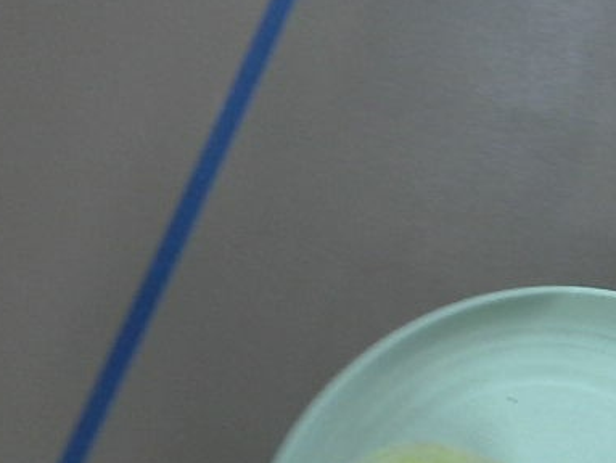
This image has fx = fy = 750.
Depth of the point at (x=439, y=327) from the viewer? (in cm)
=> 29.9
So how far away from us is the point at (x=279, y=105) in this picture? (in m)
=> 0.329
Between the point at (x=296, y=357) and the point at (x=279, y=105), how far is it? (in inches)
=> 4.3
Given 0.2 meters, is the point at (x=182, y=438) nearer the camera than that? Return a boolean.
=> False
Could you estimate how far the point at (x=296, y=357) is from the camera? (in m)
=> 0.311
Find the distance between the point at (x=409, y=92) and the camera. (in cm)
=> 32.6
